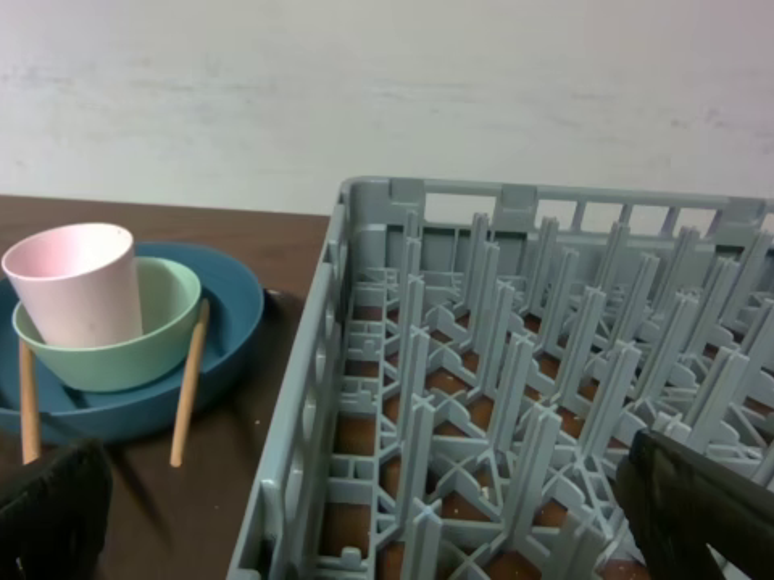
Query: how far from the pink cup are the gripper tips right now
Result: 27.0 centimetres
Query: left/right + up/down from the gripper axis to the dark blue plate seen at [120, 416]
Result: left by 12.8 centimetres, down by 10.9 centimetres
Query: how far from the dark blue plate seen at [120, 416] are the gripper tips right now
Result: 22.8 centimetres
